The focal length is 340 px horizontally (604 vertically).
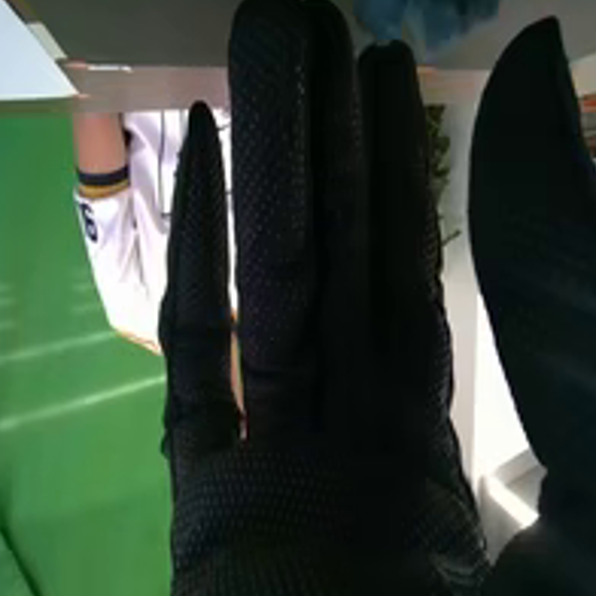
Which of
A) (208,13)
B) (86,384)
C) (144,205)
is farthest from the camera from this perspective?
(86,384)

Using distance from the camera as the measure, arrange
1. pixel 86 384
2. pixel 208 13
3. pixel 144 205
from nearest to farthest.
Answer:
pixel 208 13 < pixel 144 205 < pixel 86 384

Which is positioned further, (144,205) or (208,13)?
(144,205)

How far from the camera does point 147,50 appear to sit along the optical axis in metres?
0.20

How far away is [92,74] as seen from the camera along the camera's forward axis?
225 millimetres

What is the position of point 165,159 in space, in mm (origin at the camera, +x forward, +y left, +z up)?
(719, 274, 161)

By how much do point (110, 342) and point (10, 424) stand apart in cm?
29.0

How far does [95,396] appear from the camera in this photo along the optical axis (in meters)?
1.10

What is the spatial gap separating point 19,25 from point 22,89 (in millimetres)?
101

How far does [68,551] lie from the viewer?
115.0cm

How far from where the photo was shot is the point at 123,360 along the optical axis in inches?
43.64

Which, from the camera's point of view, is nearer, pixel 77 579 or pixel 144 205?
pixel 144 205

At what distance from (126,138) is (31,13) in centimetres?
63.4

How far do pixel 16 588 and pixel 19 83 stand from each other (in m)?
1.23

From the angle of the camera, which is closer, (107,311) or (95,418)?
(107,311)

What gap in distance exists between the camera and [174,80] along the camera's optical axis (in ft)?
0.84

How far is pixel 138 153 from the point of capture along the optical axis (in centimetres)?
72.0

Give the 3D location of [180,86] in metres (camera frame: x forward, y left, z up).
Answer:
(0.268, 0.090, 0.092)

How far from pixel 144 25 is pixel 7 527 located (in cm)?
128.5

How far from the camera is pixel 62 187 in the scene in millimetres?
943

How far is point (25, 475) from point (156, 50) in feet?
3.94

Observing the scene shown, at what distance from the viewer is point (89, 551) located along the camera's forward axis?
1182mm

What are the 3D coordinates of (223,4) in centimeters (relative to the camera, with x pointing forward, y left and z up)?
(16.0, 3.4, 7.6)
